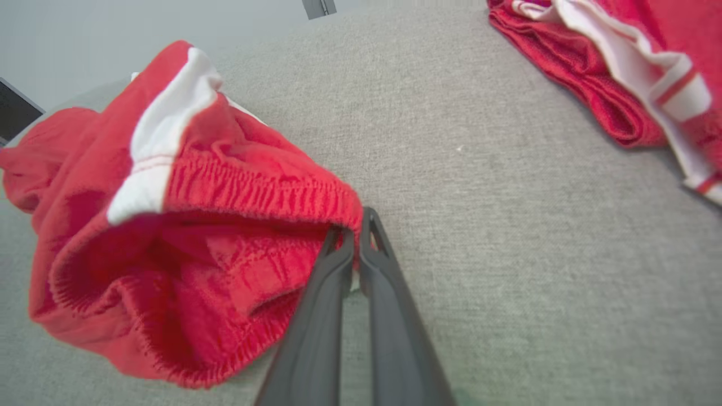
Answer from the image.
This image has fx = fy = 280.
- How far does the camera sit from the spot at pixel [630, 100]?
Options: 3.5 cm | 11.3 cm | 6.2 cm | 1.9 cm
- 11.3 cm
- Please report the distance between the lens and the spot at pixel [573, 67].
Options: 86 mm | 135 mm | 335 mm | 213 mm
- 135 mm
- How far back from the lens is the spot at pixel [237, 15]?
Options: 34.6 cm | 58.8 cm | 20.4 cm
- 58.8 cm
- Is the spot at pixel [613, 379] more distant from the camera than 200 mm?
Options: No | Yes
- No
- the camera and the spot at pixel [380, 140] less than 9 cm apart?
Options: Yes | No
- No
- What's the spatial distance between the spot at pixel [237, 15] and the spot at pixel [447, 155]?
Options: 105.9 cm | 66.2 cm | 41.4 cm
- 66.2 cm
